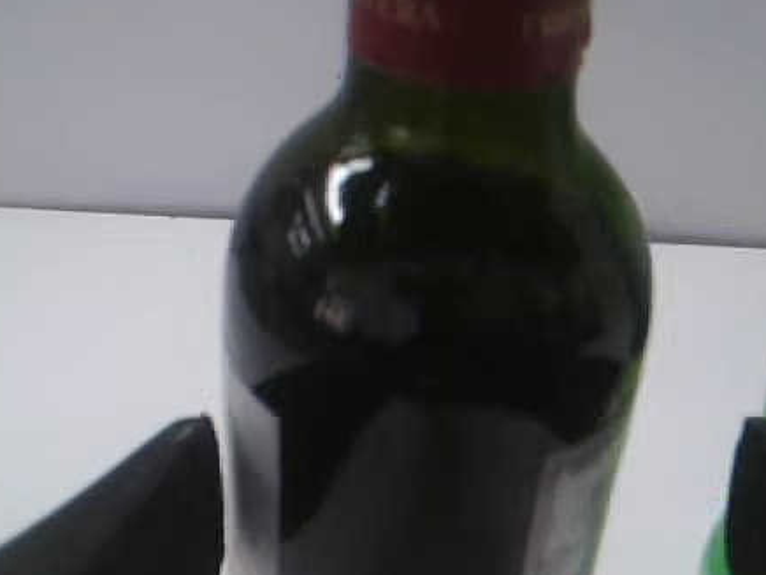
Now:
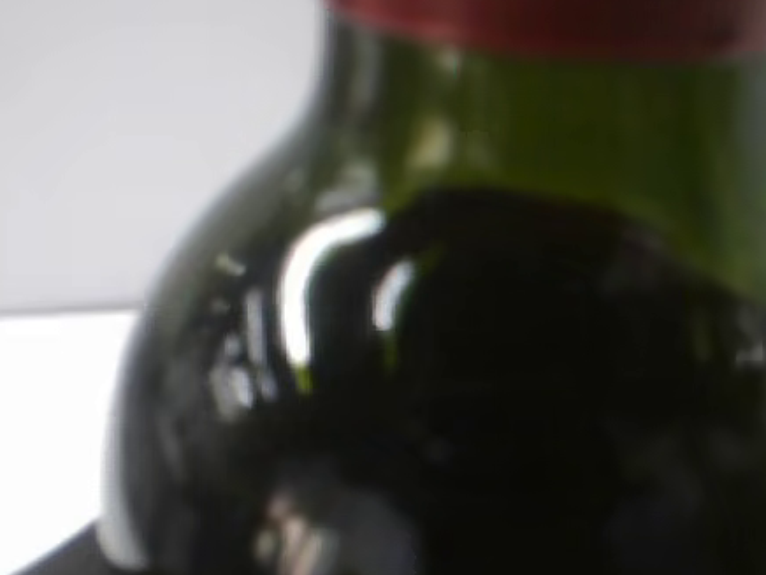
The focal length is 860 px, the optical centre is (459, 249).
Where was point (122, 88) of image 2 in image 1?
out of view
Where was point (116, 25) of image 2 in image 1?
out of view
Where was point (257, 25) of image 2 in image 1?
out of view
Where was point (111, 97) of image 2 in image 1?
out of view
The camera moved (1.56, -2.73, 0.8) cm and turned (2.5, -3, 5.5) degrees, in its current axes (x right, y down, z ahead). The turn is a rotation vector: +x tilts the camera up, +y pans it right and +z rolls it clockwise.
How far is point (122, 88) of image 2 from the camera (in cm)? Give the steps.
Match in image 1: out of view, so can't triangulate
Depth by eye ≈ 35.3 cm
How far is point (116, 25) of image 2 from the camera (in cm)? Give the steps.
Match in image 1: out of view, so can't triangulate
Depth by eye ≈ 34.4 cm
